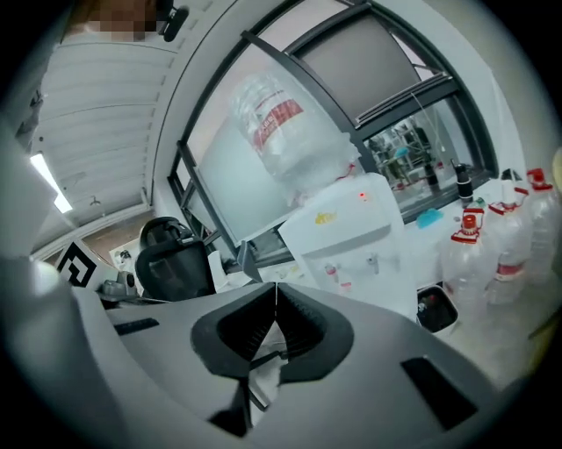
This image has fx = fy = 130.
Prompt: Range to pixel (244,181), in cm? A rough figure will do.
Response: 130 centimeters

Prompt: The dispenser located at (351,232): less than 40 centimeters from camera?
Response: yes

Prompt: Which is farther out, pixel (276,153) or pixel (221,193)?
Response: pixel (221,193)

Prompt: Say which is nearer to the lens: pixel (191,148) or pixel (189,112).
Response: pixel (189,112)

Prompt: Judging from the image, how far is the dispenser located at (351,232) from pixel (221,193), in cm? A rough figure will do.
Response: 159 centimeters

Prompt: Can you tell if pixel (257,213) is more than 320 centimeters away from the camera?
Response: no

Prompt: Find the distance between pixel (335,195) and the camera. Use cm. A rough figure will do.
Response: 28 centimeters

